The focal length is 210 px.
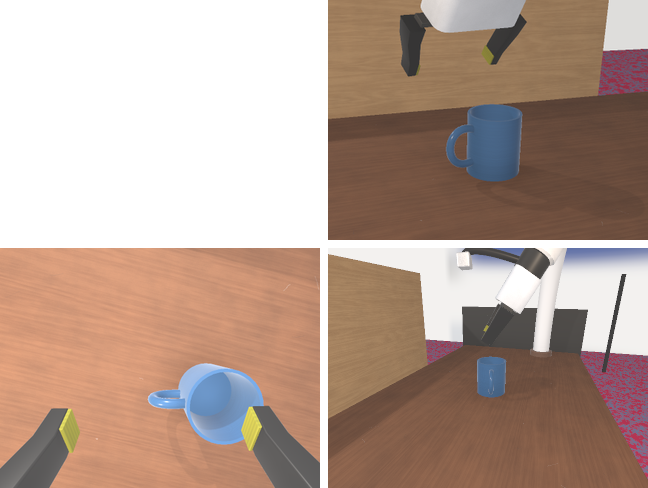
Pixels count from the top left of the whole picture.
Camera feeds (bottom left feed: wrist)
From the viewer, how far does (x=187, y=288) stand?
265 mm

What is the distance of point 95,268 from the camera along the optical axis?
26.2 cm

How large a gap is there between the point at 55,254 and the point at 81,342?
10.9 cm

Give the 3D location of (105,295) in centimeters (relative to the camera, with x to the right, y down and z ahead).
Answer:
(-6.8, -8.9, 26.5)

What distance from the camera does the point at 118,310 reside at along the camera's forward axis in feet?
0.874

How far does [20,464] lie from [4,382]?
22.8cm

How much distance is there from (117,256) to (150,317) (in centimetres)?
8.3

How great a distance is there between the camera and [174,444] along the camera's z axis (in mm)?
281

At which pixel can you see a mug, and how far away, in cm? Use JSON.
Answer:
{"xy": [212, 401], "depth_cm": 27.3}

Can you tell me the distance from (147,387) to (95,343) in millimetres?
85

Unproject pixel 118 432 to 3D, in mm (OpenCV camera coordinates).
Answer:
(-55, 83, 279)

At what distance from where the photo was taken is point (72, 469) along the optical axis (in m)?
0.282

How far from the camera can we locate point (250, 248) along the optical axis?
10.31 inches

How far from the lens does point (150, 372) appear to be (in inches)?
10.75

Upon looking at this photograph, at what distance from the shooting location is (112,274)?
0.862 ft
